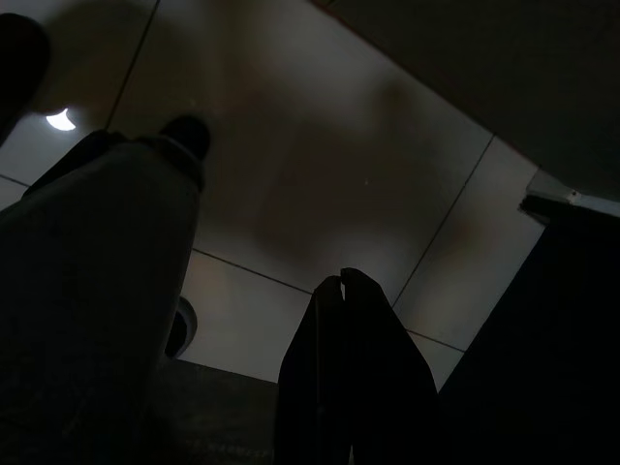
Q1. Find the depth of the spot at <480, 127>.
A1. 64.8 centimetres

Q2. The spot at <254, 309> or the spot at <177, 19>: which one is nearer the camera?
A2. the spot at <177, 19>

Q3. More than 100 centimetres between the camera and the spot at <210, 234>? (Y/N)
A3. N

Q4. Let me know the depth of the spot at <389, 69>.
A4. 57.9 centimetres

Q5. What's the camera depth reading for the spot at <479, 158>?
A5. 67.4 centimetres

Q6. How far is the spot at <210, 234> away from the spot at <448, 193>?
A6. 40.6 centimetres

